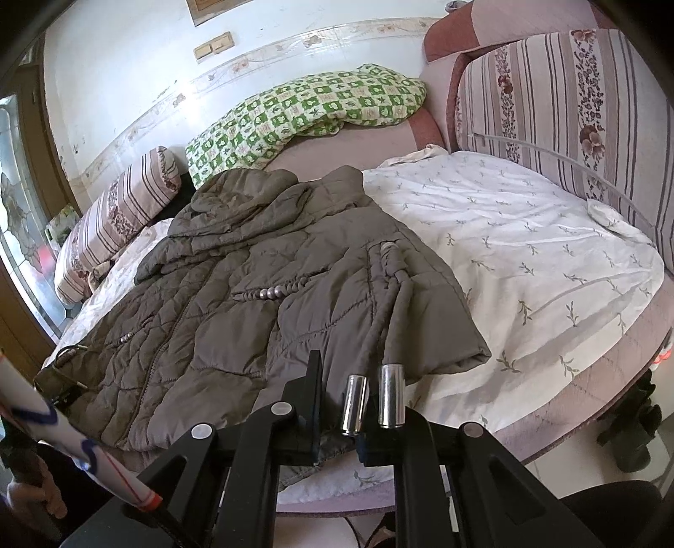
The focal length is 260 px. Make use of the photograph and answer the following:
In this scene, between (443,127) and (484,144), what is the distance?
189mm

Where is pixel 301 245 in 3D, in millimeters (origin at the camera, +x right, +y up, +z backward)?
(-39, 56, -321)

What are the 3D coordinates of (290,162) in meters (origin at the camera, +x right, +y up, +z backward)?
(-0.123, 0.372, -0.683)

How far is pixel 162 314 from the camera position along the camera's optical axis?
28.0 cm

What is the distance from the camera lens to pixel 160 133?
80.2 centimetres

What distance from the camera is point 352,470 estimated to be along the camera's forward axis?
13.2 cm

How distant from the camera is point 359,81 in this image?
558 millimetres

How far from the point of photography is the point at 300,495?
132mm

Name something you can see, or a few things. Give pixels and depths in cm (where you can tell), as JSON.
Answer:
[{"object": "jacket", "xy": [236, 304], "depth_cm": 25.3}, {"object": "striped padded headboard", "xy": [569, 110]}]

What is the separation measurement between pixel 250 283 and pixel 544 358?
0.284 metres

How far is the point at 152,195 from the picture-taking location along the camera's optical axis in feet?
2.306

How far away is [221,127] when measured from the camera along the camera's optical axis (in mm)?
627

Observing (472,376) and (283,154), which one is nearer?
(472,376)

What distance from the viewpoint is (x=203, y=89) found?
28.50 inches

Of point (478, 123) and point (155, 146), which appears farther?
point (155, 146)

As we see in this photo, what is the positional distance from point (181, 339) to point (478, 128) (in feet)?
2.535

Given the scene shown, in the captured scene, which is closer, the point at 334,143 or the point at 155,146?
the point at 334,143

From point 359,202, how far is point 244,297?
0.245m
